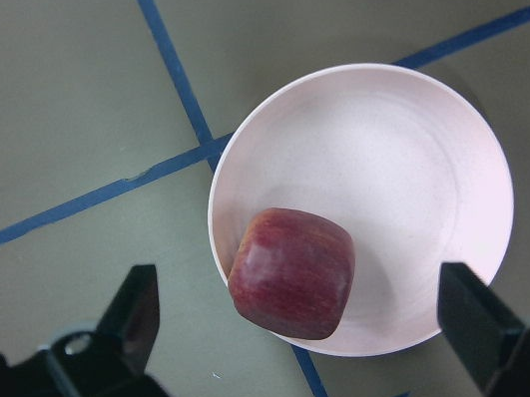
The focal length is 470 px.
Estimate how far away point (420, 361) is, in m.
0.354
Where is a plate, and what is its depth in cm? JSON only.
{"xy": [369, 147], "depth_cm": 31.4}
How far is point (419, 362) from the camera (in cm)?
35.4
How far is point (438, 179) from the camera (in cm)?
31.8
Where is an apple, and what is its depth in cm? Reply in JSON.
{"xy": [293, 264], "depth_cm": 25.6}
